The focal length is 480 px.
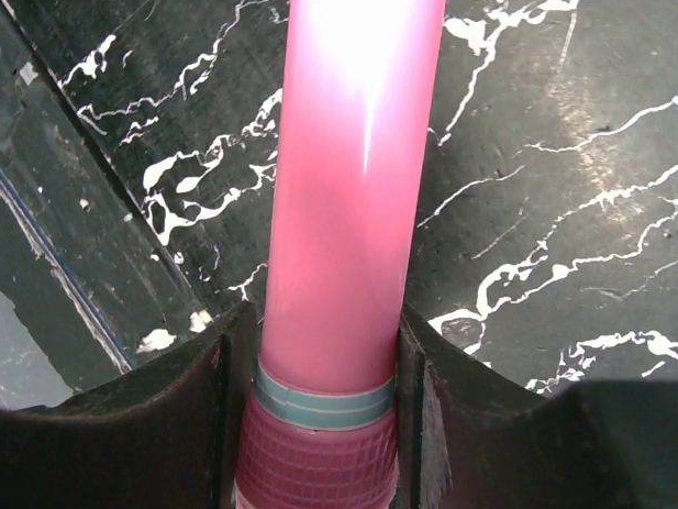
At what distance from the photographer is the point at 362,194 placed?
10.1cm

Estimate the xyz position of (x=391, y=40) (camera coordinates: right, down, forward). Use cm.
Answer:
(1.1, -4.3, 9.5)

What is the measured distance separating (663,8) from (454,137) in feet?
0.295

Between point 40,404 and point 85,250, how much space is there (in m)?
0.127

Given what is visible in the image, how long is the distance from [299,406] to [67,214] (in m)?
0.234

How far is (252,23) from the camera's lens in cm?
22.0

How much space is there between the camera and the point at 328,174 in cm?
10.0

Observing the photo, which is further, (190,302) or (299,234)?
(190,302)

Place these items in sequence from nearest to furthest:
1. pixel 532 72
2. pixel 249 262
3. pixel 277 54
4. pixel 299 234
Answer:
pixel 299 234 → pixel 532 72 → pixel 277 54 → pixel 249 262

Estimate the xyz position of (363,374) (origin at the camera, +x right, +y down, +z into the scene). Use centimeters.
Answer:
(0.6, 2.8, 11.0)

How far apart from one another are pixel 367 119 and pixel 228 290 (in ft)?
0.610

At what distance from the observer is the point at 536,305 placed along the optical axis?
0.222m

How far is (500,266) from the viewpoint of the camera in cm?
22.1

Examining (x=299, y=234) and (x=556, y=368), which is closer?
(x=299, y=234)

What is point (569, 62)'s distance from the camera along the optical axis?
191mm

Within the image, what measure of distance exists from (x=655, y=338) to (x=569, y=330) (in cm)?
3.7

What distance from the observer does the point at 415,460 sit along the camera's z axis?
0.297 ft

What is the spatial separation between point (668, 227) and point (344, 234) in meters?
0.169

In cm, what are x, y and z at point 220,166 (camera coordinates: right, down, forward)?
(-6.0, -4.5, 24.4)

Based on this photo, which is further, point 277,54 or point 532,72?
point 277,54

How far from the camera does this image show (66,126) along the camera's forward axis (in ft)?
0.861

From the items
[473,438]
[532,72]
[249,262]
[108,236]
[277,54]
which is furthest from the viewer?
[108,236]

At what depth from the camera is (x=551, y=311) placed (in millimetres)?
221
